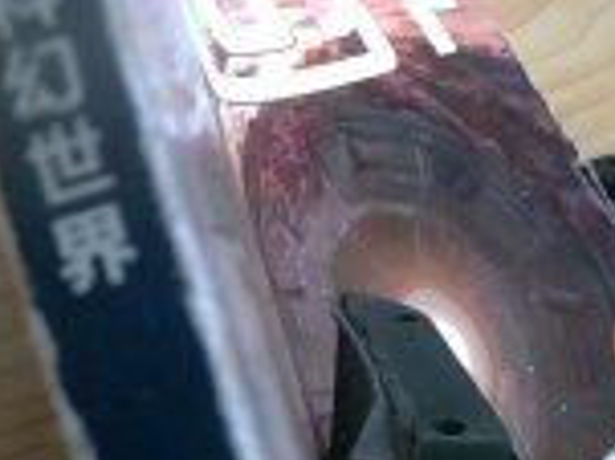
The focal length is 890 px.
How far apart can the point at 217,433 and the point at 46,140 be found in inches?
0.74

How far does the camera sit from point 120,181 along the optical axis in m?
0.048

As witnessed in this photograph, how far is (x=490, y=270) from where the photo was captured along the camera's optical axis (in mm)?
153

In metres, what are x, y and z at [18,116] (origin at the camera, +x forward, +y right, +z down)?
(0.048, -0.016, -0.006)

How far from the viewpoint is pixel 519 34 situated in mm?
295

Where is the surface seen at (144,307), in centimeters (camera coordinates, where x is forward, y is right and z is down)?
(4.8, -0.9, 0.4)

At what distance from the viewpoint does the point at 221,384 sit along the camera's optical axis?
48 mm

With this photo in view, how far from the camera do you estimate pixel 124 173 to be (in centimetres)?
4.8

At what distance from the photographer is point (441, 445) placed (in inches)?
3.12

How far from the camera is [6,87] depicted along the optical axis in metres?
0.048

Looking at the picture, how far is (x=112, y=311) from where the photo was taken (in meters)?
0.048

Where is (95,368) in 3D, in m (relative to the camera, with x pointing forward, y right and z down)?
(0.047, -0.012, 0.008)

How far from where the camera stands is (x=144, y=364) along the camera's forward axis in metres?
0.048
